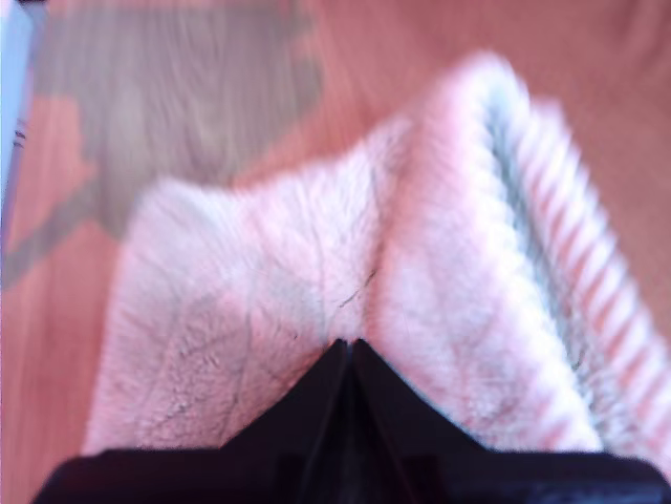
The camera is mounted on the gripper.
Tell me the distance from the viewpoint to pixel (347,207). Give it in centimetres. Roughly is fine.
Roughly 15 centimetres from the viewpoint.
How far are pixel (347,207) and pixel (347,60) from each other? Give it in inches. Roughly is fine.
About 3 inches apart.
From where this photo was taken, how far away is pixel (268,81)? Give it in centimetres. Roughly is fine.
About 21 centimetres.
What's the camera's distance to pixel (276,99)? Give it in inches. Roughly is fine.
Estimated at 8 inches.
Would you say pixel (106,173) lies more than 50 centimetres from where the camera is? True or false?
false
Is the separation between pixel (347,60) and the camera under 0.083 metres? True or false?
false
